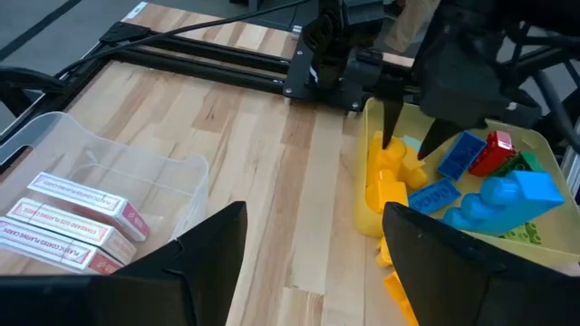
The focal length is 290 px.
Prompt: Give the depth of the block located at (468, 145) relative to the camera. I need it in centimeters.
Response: The depth is 38.2 cm.

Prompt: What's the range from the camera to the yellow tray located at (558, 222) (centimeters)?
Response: Its depth is about 34.7 cm.

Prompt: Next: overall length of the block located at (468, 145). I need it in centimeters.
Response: 6.4 cm or so.

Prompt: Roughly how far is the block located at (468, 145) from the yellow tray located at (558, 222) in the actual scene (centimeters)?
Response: Around 13.4 cm.

